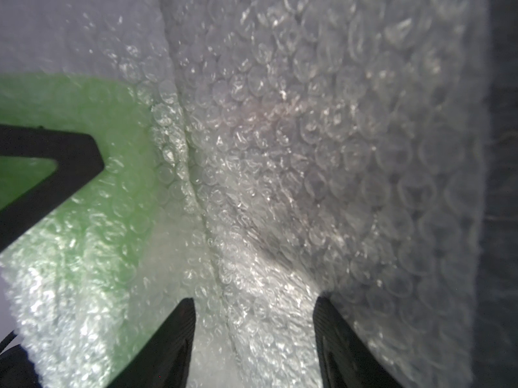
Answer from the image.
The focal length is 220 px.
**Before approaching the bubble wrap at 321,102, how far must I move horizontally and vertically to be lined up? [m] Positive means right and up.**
(0.022, 0.079)

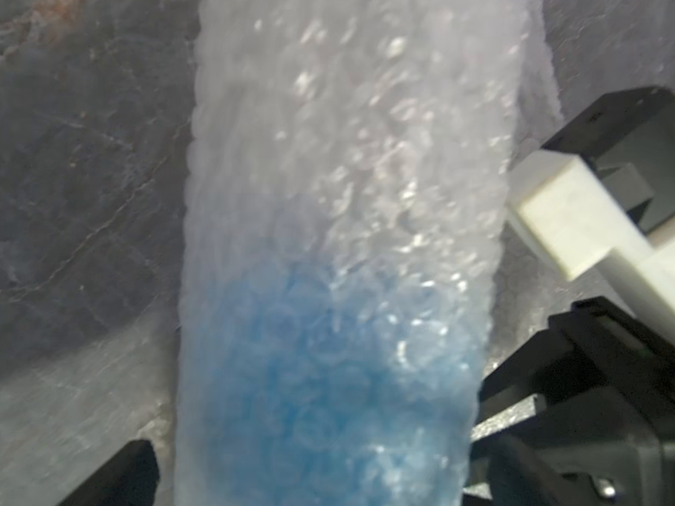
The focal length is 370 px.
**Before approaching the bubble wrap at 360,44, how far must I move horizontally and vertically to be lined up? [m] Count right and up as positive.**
(0.008, 0.090)

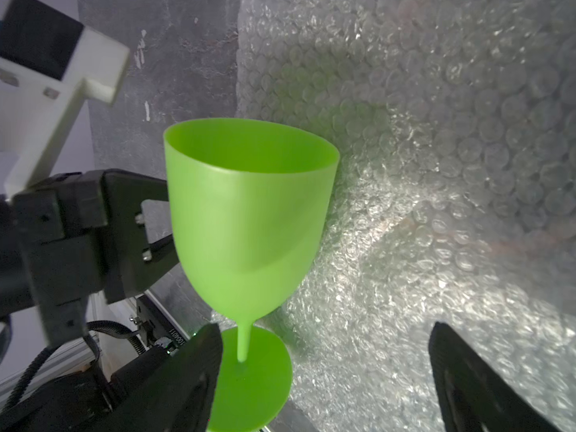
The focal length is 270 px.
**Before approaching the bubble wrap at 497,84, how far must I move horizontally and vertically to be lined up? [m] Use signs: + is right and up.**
(0.071, 0.074)

